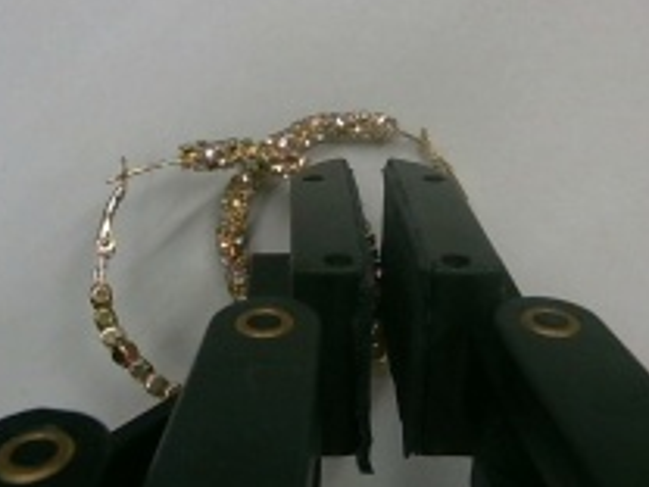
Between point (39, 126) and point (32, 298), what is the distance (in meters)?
0.033

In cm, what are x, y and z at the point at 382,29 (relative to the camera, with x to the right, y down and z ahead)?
(1.1, -4.2, 13.4)

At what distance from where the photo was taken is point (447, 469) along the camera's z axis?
104 millimetres

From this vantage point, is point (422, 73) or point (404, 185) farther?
point (422, 73)

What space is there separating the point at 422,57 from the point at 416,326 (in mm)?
69

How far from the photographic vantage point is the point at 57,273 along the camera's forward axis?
0.115m

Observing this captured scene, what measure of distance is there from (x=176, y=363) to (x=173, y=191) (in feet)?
0.101

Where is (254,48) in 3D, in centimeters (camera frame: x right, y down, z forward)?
(-1.4, -3.8, 13.2)

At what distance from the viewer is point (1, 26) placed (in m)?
0.133

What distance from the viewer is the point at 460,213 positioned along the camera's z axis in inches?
3.58

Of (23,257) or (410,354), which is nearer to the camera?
(410,354)

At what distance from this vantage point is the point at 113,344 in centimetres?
10.5

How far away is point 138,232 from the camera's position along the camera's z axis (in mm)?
118

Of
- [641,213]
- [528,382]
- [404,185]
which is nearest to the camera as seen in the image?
[528,382]

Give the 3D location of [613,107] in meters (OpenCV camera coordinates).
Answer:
(0.054, -0.026, 0.128)

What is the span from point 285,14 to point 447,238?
0.071m

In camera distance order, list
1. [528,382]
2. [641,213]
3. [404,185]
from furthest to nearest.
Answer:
[641,213]
[404,185]
[528,382]

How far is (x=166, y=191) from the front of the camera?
0.120 meters

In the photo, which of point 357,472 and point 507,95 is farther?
point 507,95

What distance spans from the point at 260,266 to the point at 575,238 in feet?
0.189

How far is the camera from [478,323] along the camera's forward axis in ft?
0.261

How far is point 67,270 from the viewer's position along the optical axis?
11.5 centimetres

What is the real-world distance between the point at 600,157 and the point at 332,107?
5.0cm
